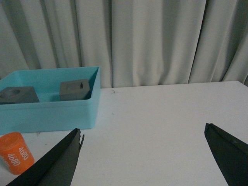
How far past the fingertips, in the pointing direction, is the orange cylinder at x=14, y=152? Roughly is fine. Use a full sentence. Along the tool axis, the orange cylinder at x=14, y=152 sits beyond the tool tip by 124 millimeters.
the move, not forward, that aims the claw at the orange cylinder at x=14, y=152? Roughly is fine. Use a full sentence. You point straight at the orange cylinder at x=14, y=152 after moving 221 millimeters to the left and 176 millimeters down.
